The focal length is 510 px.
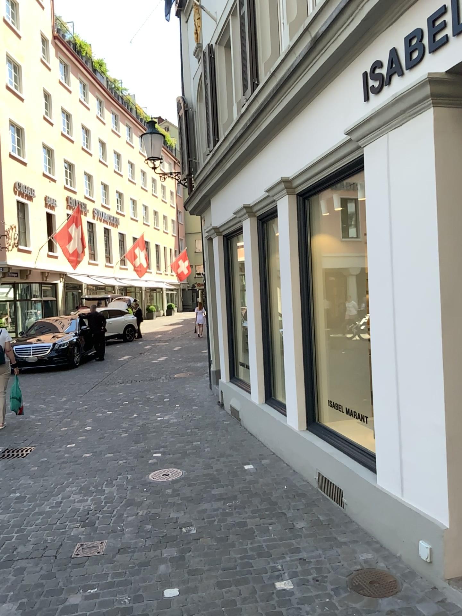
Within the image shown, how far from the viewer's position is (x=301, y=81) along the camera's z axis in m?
3.82

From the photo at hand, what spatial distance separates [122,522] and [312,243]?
113 inches

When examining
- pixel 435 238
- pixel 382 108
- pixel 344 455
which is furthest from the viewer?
pixel 344 455

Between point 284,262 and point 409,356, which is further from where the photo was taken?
point 284,262

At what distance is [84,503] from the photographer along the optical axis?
4312mm

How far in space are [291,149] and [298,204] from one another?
1.67 feet

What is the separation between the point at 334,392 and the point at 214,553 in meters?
2.06

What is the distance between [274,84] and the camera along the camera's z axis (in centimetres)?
438

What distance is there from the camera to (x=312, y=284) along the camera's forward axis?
480 centimetres

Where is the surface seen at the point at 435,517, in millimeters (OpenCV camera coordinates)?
(1081, 1121, 2734)

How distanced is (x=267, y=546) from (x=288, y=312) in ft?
7.10

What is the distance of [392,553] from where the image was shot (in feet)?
10.3

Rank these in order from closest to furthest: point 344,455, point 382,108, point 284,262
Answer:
1. point 382,108
2. point 344,455
3. point 284,262

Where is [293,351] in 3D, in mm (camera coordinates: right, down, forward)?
(579, 424, 4840)

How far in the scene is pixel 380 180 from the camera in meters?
3.08

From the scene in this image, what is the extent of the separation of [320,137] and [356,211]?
1032mm

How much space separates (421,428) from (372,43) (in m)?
2.30

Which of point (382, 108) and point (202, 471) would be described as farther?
point (202, 471)

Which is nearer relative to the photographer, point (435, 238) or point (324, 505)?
point (435, 238)

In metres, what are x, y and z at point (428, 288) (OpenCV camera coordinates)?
(1.04, -0.09, 2.74)

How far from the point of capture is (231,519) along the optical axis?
3.78 m

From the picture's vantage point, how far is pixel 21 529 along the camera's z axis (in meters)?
3.91

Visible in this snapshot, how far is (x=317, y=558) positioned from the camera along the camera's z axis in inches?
124
